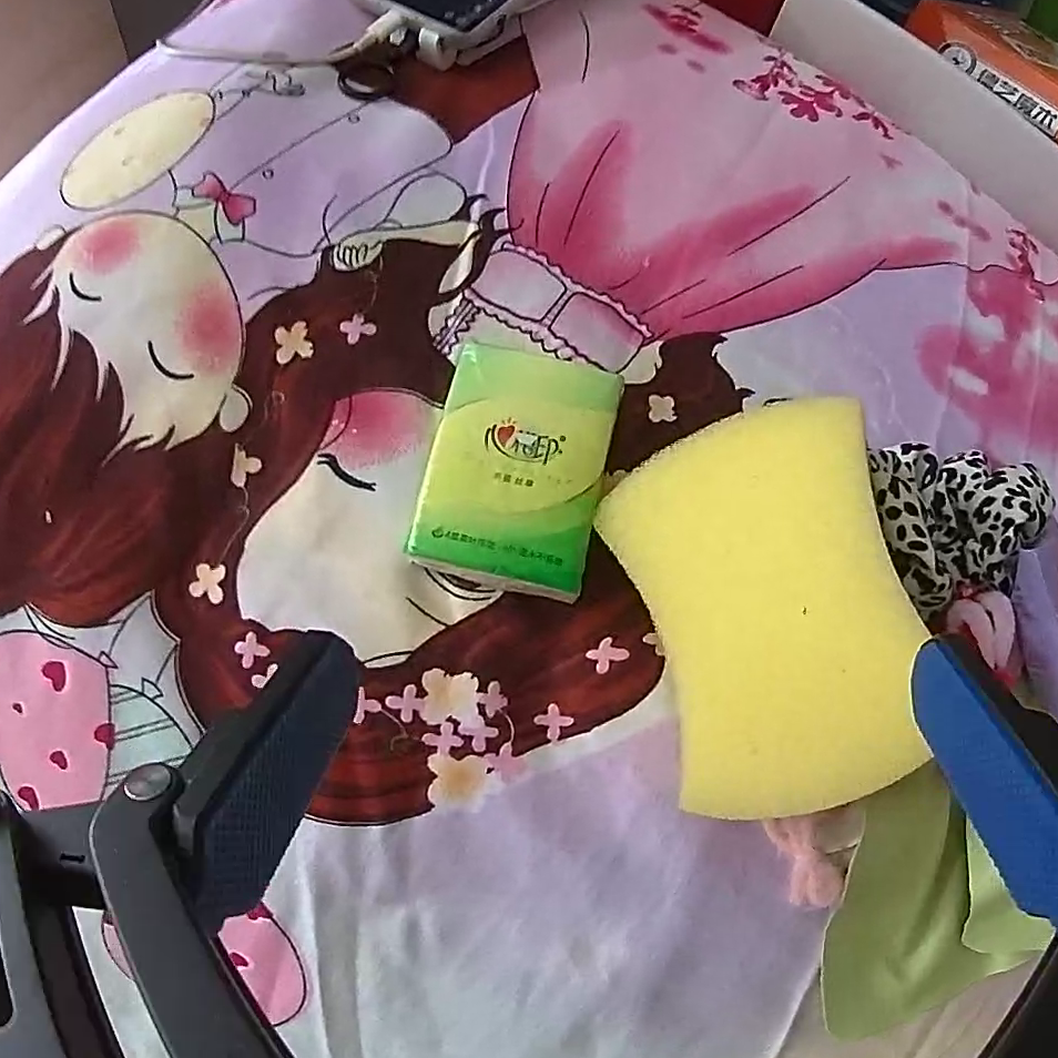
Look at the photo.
- Which way, right or left in the image, would the tissue pack be shoved if the sponge were pushed straight into it?
- left
- With columns numbered from the right edge, is the column shift that would bring the sponge to the centre negative or positive?
- positive
